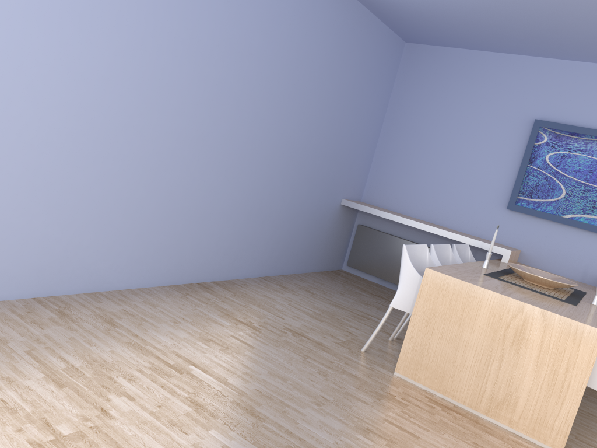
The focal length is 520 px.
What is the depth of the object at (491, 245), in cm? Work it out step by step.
Edges: (499, 226), (484, 268)
Real size ≈ 34.1 cm
Size in the image = √((499 - 484)² + (268 - 226)²) = 45 px
Distance = focal length · real size / size in the image = 520 · 34.1 / 45 = 394.0 cm
